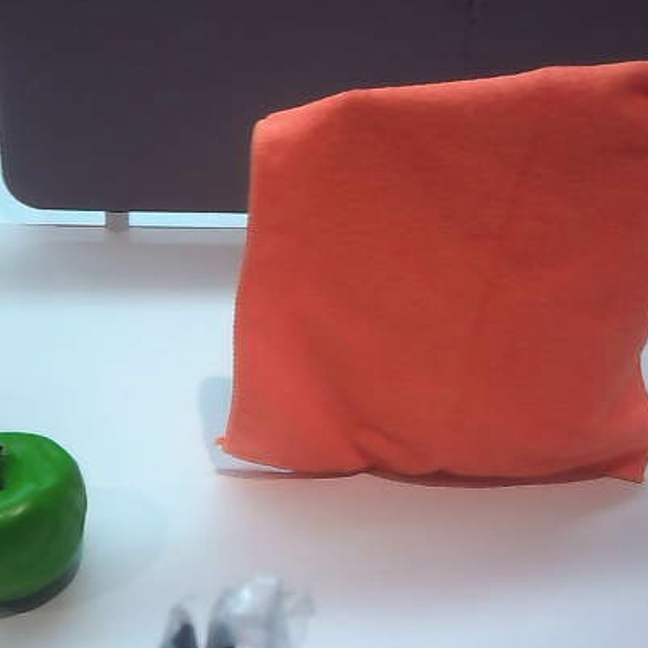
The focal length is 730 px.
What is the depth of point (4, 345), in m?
0.549
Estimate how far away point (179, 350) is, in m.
0.569
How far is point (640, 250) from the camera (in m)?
0.416
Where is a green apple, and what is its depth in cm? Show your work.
Position in the image: (2, 500)
Edges: (0, 432), (0, 602)
Size in the image = 602 - 432 = 170 px
Actual size ~ 8.2 cm
Distance = focal length * actual size / size in the image = 730 * 8.2 / 170 = 35.2 cm
